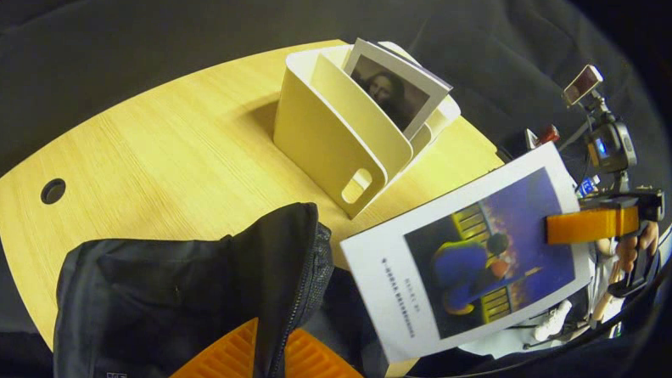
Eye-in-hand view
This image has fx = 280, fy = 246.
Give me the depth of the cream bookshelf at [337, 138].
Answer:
376 millimeters.
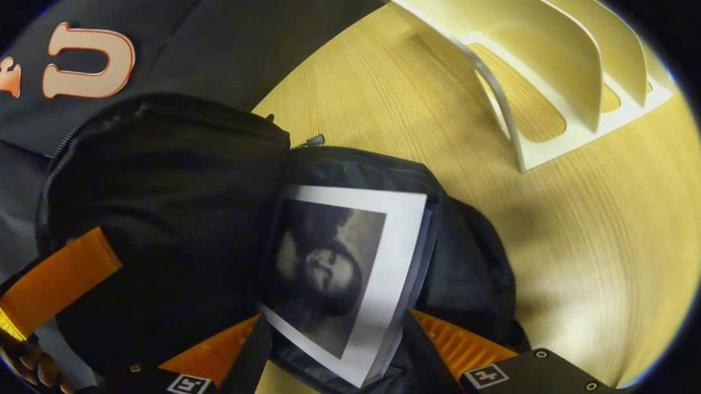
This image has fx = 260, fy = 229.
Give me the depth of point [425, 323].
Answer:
124 millimeters.
